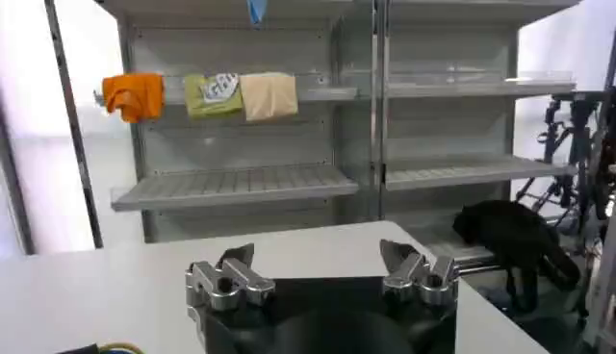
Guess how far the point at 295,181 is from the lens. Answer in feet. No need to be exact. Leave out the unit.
4
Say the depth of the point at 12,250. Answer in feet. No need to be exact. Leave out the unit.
6
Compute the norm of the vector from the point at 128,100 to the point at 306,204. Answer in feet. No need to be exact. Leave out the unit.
3
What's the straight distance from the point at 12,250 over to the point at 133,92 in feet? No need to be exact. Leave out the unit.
5
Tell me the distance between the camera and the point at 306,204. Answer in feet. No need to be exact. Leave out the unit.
5
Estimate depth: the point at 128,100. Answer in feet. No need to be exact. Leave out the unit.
3
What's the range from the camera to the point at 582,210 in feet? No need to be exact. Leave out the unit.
5
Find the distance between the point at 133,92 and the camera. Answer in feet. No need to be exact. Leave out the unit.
3
